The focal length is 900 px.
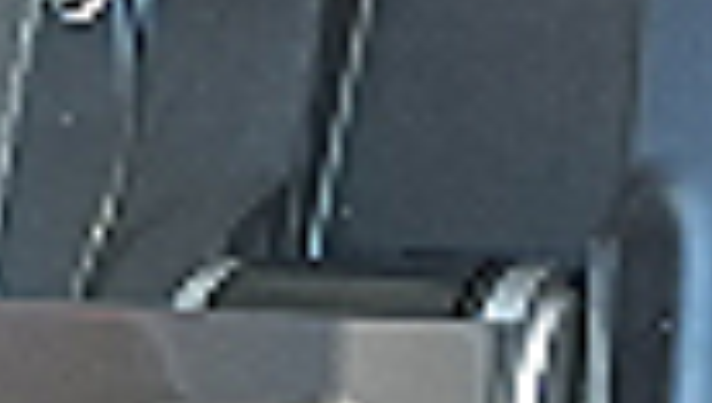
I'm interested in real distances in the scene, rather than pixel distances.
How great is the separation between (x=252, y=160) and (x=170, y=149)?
0.064 meters

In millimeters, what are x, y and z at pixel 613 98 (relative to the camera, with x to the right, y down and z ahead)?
(130, -53, 450)

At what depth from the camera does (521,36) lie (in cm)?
49.1

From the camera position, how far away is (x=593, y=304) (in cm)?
40.7

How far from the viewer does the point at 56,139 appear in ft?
2.136

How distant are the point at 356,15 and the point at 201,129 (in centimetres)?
11.8

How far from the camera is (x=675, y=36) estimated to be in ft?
1.424

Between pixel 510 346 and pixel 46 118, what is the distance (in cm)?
40.5

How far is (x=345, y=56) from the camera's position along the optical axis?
549 mm

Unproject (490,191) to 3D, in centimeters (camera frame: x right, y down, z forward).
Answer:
(7.2, -0.6, 48.4)

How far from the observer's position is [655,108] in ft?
1.417

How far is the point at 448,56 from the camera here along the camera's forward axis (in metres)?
0.514

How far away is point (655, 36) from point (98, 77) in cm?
36.9

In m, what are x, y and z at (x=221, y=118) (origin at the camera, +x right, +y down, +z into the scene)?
(-0.077, -0.048, 0.578)

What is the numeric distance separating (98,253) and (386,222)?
202 millimetres

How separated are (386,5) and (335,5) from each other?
0.110ft

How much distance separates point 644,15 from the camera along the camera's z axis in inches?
17.59

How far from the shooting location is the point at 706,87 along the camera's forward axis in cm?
42.0
